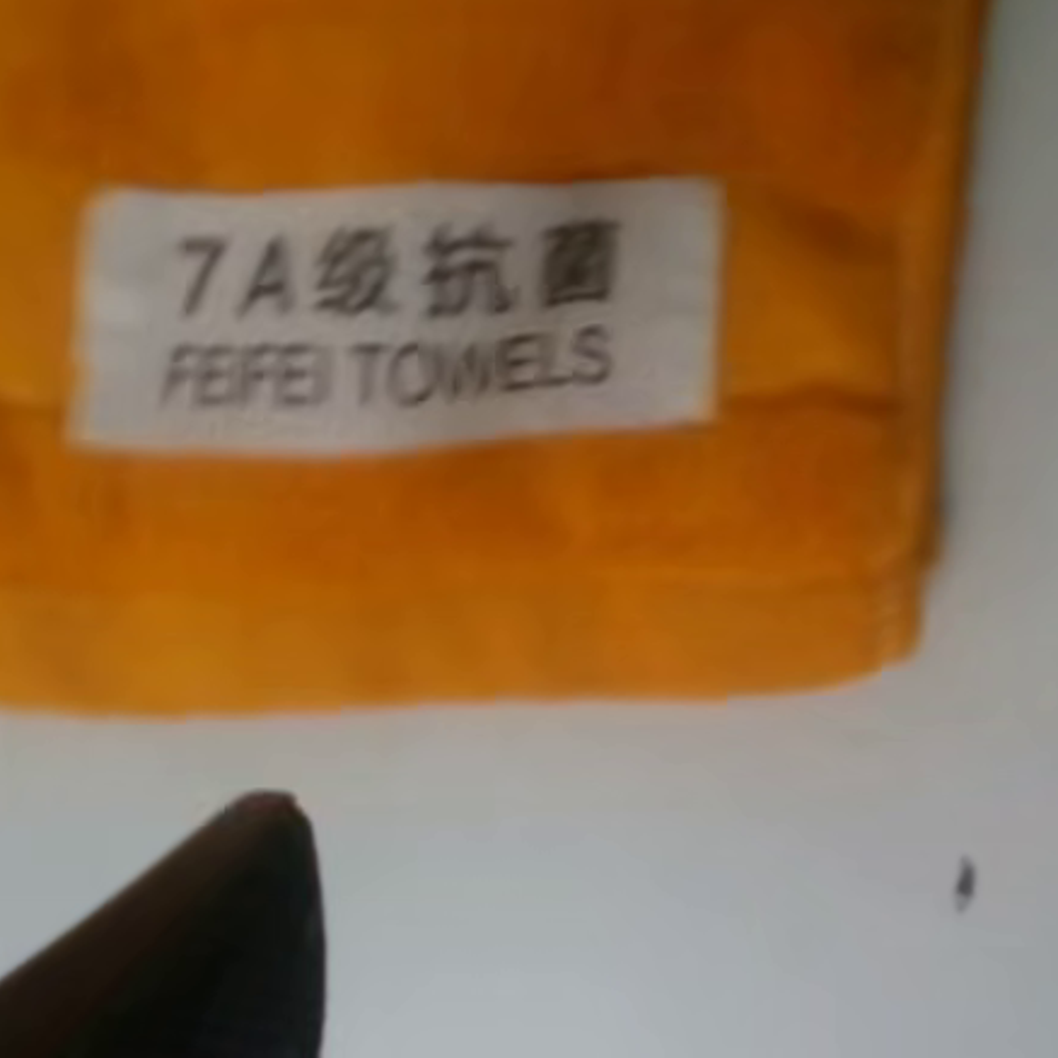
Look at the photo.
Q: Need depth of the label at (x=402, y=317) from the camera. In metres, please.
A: Approximately 0.186 m
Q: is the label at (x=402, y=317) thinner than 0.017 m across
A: No
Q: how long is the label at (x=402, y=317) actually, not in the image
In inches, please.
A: Approximately 3.2 in
